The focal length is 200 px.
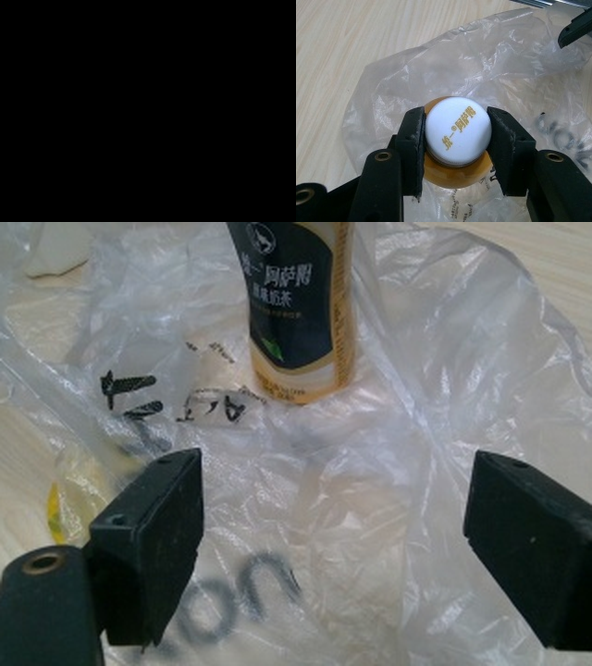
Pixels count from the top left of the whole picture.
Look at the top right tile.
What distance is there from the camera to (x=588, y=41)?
0.284m

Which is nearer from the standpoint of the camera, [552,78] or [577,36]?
[577,36]

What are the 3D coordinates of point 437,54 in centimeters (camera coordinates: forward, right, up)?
(23.4, -0.8, 6.5)

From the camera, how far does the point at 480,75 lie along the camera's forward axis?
0.256 meters

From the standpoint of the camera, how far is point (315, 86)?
0.269 meters

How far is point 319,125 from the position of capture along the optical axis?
253 millimetres

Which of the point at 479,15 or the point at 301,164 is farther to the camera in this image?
the point at 479,15

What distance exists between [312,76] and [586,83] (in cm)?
37.8

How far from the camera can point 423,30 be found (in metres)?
0.298

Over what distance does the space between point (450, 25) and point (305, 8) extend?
0.228 metres

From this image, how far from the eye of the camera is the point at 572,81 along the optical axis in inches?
10.72

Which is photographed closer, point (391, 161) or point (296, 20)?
point (391, 161)

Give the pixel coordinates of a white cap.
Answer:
(457, 130)

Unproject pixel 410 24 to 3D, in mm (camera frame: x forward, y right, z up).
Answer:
(300, -51, 130)

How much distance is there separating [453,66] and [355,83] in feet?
0.448

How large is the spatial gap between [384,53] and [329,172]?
171 mm

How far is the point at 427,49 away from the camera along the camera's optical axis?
0.757 ft

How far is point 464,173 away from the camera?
99 millimetres
